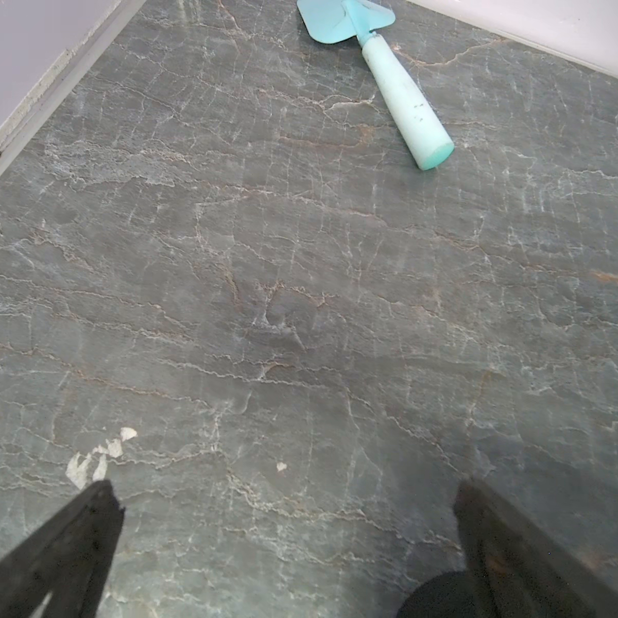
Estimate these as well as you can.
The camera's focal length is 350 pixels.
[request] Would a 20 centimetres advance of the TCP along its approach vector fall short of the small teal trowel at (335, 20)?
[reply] yes
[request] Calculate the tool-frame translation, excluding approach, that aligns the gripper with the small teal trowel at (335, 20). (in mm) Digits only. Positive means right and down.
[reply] [44, -152]
